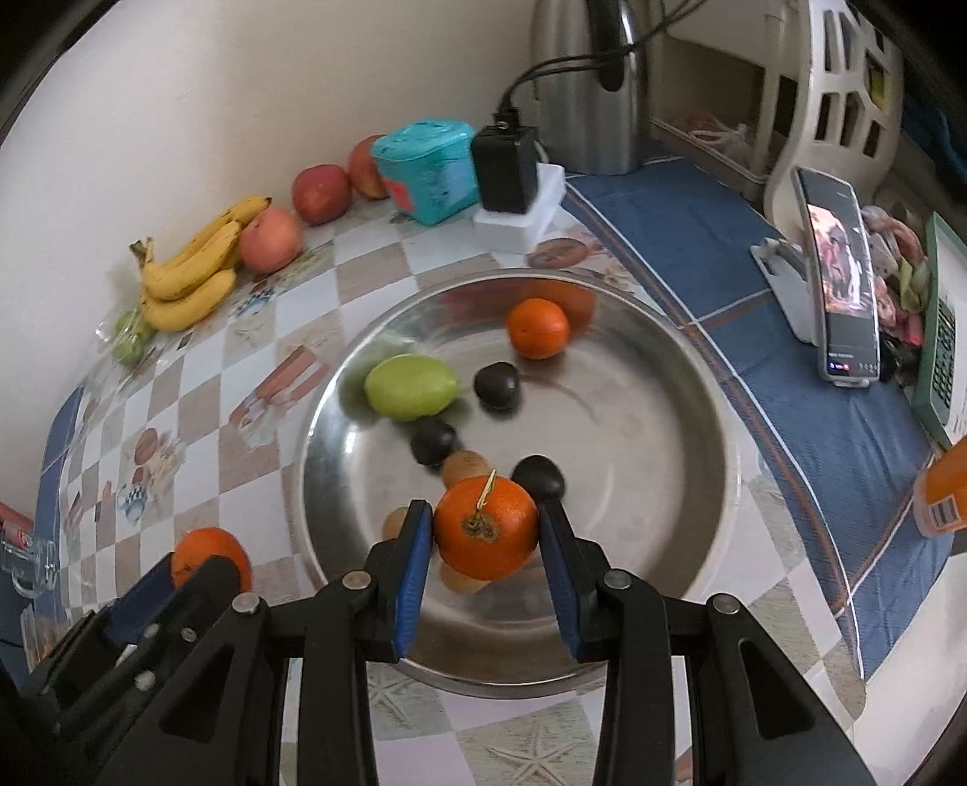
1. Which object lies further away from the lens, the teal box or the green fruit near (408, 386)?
the teal box
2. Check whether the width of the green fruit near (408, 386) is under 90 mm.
yes
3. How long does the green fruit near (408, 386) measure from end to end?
~52 mm
